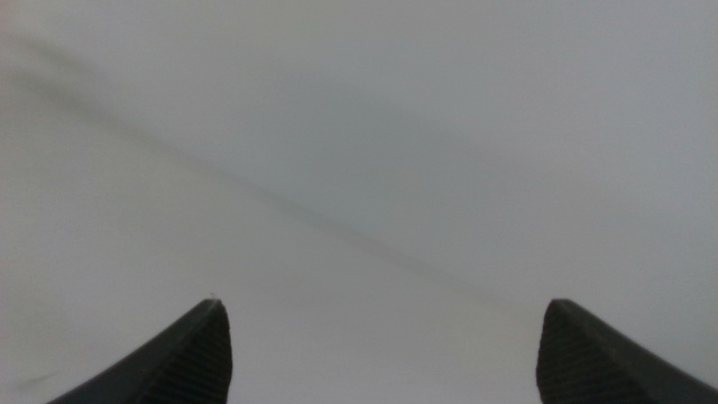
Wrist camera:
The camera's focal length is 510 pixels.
- How far are point (149, 95) and point (306, 49) from each other in millimeters?
- 241 millimetres
- Checking: how far is point (104, 219) from my camera right now in millimeters?
- 515 millimetres
- What is the true 3D distance from point (104, 219) to point (460, 81) in millimeters?
- 394 millimetres
